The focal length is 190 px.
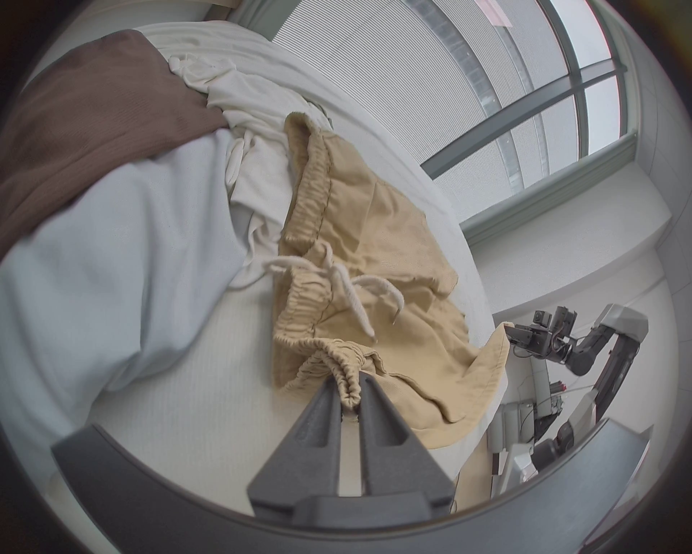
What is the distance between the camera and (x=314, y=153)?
13.9cm

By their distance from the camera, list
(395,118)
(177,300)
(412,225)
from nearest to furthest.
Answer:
(177,300) < (412,225) < (395,118)

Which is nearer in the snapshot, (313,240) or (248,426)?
(248,426)

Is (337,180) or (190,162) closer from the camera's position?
(190,162)

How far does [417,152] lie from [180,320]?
1555mm

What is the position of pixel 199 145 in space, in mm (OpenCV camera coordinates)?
(-111, -100, 100)

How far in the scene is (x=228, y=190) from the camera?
0.110 m

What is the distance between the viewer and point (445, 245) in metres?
0.584

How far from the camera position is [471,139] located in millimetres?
963

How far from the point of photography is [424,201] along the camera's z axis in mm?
616

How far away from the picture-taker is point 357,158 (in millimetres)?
179

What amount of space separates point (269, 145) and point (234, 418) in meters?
0.202

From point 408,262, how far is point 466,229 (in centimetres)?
177.6

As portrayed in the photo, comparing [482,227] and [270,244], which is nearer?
[270,244]

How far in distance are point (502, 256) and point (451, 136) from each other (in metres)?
1.323

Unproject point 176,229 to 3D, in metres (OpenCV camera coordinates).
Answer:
(-0.091, -0.025, 0.077)

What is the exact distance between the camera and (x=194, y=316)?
0.083m

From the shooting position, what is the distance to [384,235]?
0.877ft

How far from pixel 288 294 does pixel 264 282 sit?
0.137ft

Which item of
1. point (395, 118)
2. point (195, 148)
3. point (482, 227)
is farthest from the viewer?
point (482, 227)

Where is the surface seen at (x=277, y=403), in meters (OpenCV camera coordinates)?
(-0.046, 0.085, 0.107)

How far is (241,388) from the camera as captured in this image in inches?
3.81

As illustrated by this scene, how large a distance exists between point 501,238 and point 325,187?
2260 millimetres
